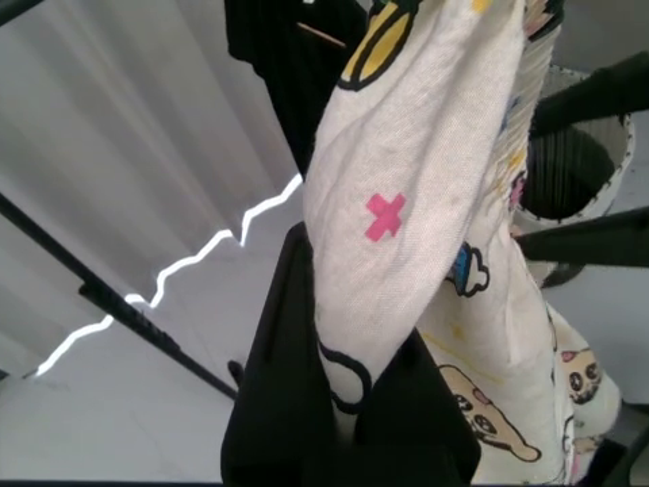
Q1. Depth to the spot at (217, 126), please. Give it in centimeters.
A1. I'd estimate 148.1 cm.

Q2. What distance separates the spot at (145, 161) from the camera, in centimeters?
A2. Looks like 141.1 cm.

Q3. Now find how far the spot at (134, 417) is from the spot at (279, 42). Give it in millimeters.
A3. Around 1232 mm, point to point.

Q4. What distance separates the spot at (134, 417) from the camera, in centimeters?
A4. The depth is 137.2 cm.

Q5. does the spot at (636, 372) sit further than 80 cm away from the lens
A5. Yes

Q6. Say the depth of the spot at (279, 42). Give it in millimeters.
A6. Maybe 730 mm.

